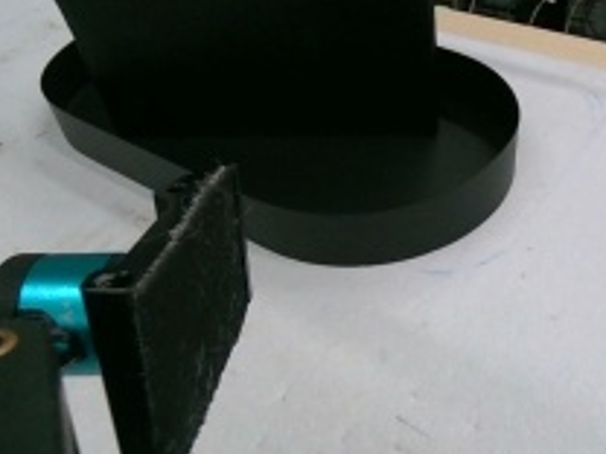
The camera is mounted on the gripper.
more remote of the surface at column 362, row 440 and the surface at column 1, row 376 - the surface at column 362, row 440
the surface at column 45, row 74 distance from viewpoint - 40.0 cm
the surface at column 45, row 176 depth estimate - 36.9 cm
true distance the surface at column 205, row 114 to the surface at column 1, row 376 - 30.5 cm
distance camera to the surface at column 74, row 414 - 24.1 cm
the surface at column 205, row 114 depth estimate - 36.3 cm
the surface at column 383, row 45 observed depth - 30.7 cm
